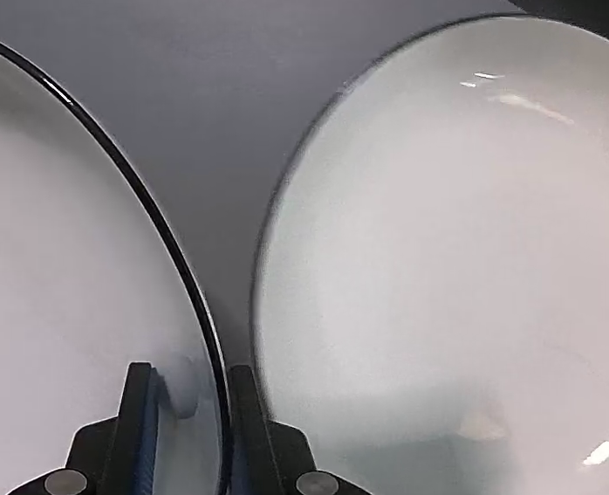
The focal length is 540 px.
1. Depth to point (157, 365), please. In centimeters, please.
11.6 cm
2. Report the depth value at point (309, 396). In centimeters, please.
16.1 cm
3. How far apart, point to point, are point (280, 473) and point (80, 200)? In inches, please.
2.8 in
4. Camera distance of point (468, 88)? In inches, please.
6.0 in
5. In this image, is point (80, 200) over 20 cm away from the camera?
no
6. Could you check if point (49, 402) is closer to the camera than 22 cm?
yes
